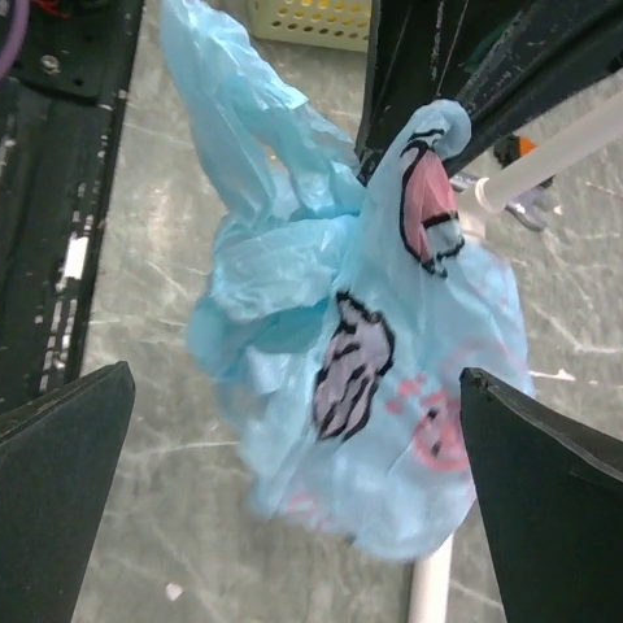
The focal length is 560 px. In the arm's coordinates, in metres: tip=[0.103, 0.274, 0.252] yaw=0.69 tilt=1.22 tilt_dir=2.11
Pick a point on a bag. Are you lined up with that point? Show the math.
Bag: at (361, 390)
Where the gripper would land if lowered vertically: (286, 382)
Offset right in the image ≈ 0.021 m
Offset up in the image ≈ -0.001 m
Image right, in the arm's axes = (cos(yaw), sin(yaw)) = (cos(0.69), sin(0.69)) = (0.771, 0.637)
Image up, in the arm's axes = (-sin(yaw), cos(yaw)) = (-0.637, 0.771)
Move = offset right × image right + offset up × image up = 0.021 × (0.771, 0.637) + (-0.001) × (-0.637, 0.771) = (0.017, 0.013) m
Target = tip + move = (0.103, 0.274) + (0.017, 0.013) = (0.120, 0.287) m
Distance to move = √(0.017² + 0.013²) = 0.021 m
Lined up (within 0.02 m)? 0.021 ≥ 0.02, so no
